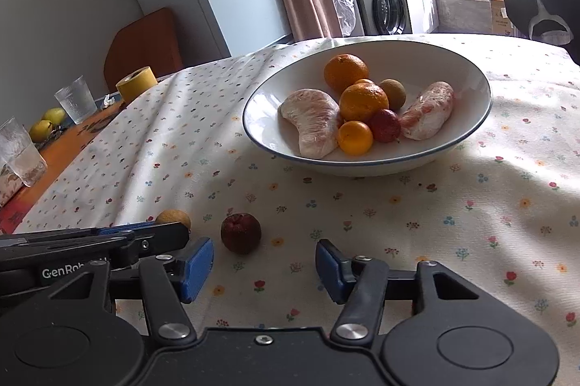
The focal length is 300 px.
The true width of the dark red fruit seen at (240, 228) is twenty-five millimetres.
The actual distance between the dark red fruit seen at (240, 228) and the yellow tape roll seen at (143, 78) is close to four hundred seventy millimetres.
